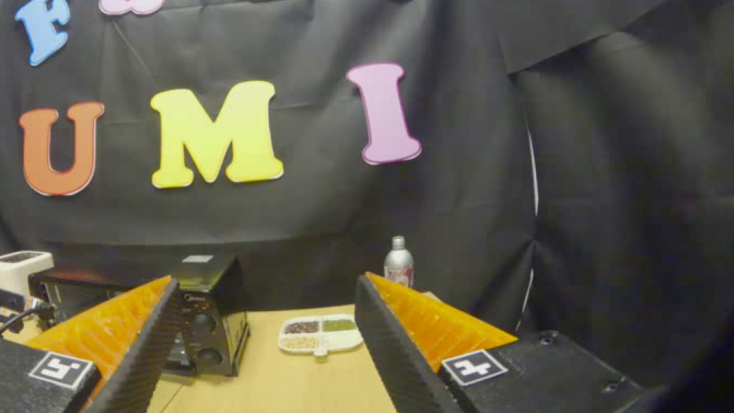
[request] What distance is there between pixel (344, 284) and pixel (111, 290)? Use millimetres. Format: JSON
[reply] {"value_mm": 599}
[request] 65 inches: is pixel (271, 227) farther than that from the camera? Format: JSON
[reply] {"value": false}
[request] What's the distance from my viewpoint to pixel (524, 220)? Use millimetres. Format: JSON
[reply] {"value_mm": 1009}
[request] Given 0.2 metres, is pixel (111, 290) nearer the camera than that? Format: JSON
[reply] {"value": false}
